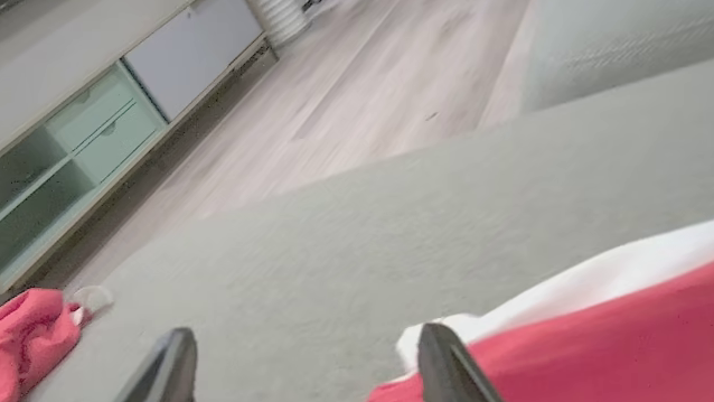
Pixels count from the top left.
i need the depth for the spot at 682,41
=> 0.45 meters
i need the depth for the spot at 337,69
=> 2.32 meters
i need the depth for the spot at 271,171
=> 1.74 meters
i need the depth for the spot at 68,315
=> 0.46 meters
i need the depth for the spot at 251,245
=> 0.40 meters
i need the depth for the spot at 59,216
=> 2.03 meters
